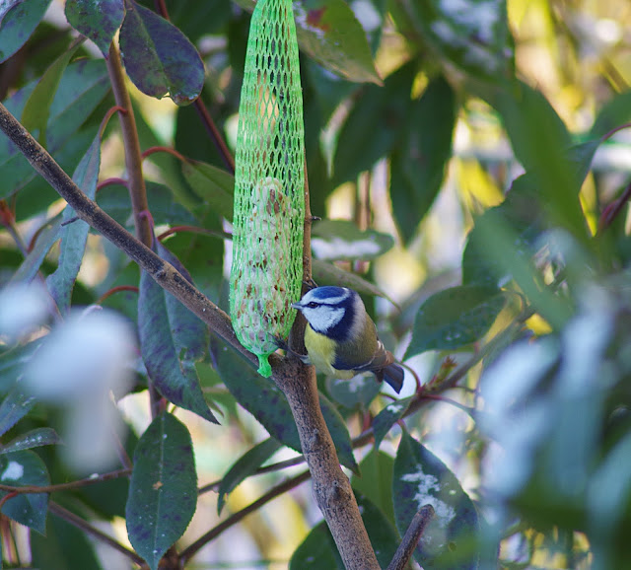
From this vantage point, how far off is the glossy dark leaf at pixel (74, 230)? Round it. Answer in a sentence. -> Its depth is about 84 cm.
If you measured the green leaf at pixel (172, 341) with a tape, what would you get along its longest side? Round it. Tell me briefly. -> Around 14 cm, longest side.
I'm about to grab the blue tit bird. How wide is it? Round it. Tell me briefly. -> 6 cm, roughly.
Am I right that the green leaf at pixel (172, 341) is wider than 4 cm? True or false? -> True
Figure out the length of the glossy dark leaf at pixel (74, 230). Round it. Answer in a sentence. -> I'd say 14 cm.
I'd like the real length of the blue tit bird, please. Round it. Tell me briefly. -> About 11 cm.
